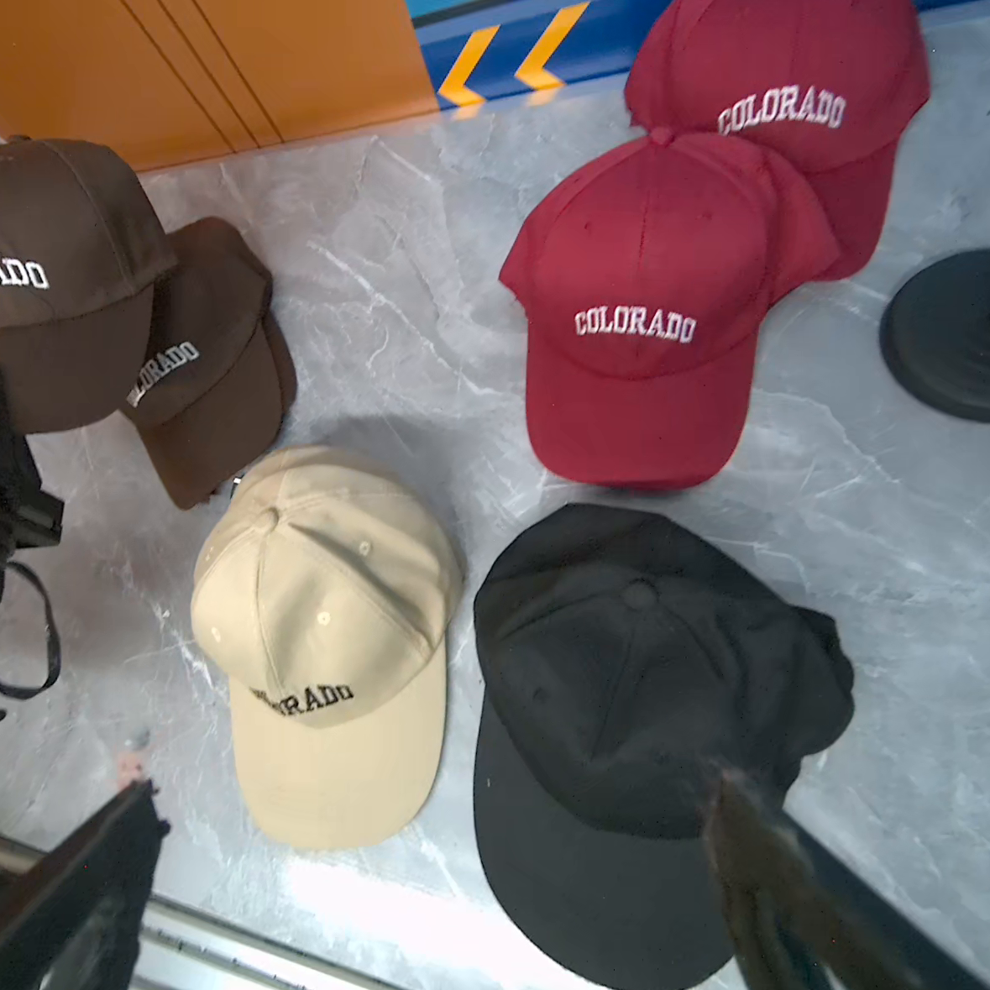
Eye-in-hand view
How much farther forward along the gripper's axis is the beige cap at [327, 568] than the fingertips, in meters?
0.230 meters
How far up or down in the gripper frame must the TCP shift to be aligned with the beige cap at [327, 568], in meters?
Down by 0.108 meters
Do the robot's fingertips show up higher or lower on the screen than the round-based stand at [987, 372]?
Lower
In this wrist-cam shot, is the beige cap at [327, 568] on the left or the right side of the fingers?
Left
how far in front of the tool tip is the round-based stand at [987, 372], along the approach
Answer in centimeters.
28.9 centimeters
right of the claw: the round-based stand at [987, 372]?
Yes
